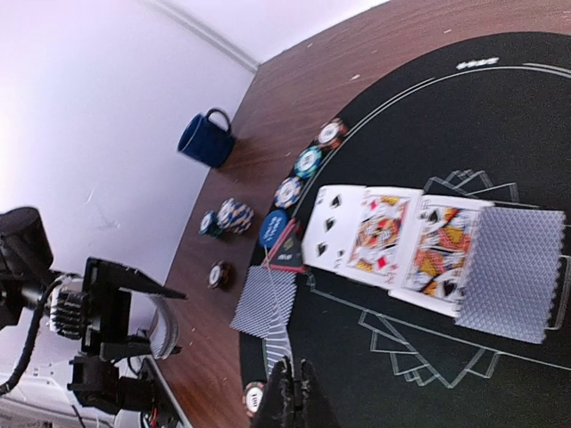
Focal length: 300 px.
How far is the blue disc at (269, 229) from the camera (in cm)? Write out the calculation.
Real span ≈ 4.9 cm
Opposite edges: (261, 244), (282, 210)
Span in pixels = sqrt((282 - 261)^2 + (244 - 210)^2) = 40 px
Depth = focal length * real span / span in pixels = 300 * 4.9 / 40 = 36.8 cm
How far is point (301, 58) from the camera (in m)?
0.527
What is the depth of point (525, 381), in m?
0.121
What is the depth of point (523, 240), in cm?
15.6
